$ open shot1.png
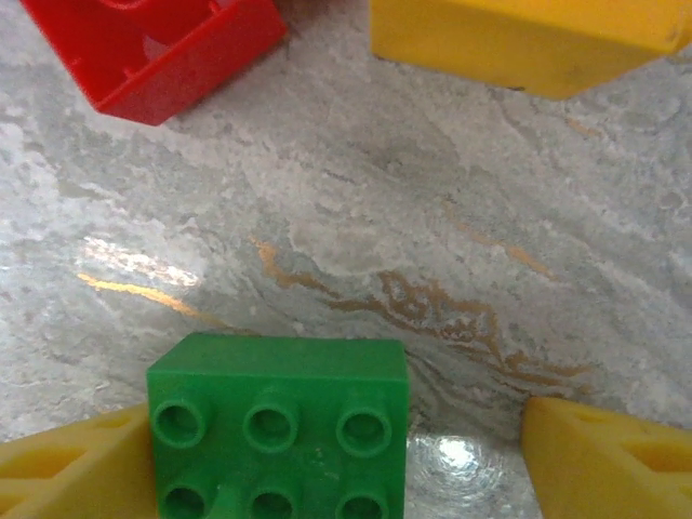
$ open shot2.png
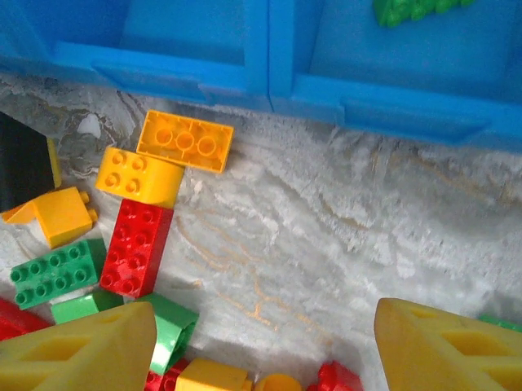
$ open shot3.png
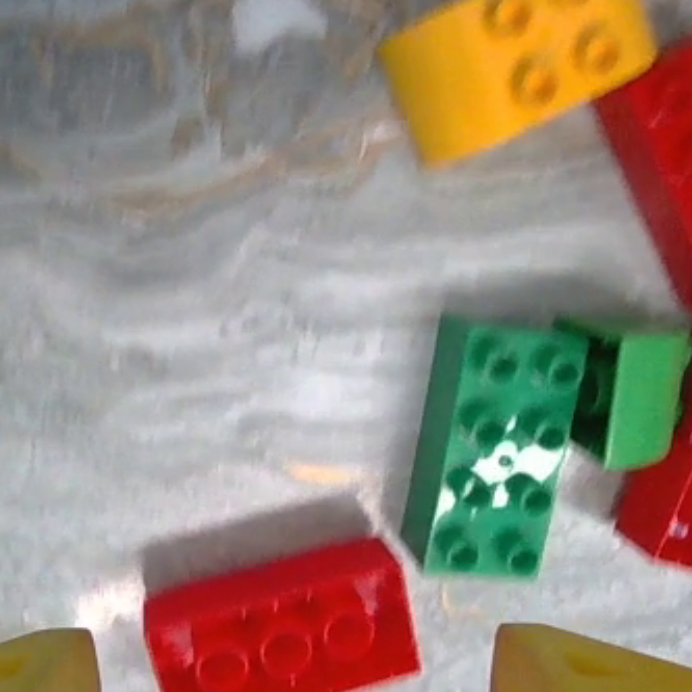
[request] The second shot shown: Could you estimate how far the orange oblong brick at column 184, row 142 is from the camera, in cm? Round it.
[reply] 22 cm
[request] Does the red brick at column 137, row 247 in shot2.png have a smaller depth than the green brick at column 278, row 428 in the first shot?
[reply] No
